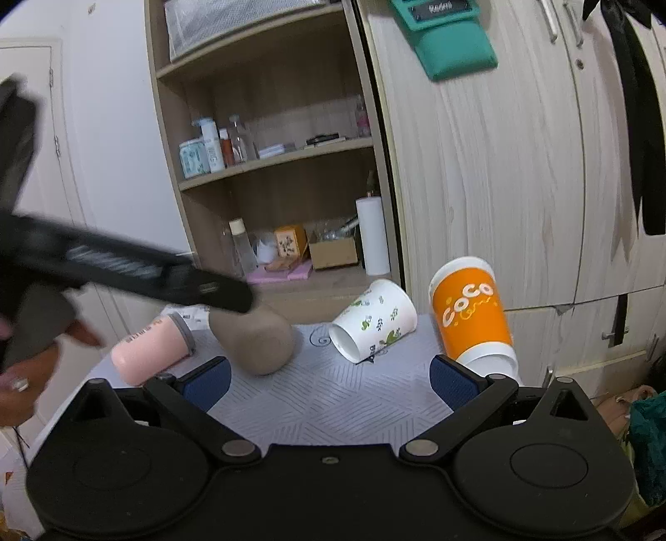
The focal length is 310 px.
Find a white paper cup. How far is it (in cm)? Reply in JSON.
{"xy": [382, 314], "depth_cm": 32.0}
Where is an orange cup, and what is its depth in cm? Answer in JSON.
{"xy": [465, 301], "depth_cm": 27.8}
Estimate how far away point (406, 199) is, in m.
0.519
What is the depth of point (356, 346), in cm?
33.2
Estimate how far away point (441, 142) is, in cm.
46.1
